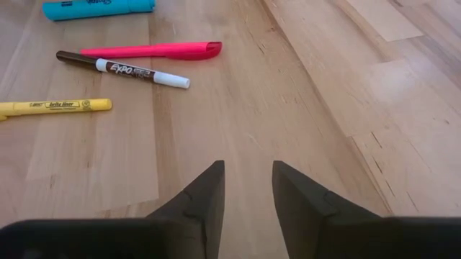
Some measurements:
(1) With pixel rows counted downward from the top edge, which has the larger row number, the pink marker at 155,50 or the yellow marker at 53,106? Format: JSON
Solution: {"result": "the yellow marker"}
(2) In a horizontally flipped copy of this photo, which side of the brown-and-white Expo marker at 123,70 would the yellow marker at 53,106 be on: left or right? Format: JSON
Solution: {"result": "right"}
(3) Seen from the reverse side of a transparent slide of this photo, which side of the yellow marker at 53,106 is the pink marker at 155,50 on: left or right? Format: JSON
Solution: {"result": "left"}
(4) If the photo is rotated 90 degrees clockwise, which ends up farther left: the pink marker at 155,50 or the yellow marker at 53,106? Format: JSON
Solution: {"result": "the yellow marker"}
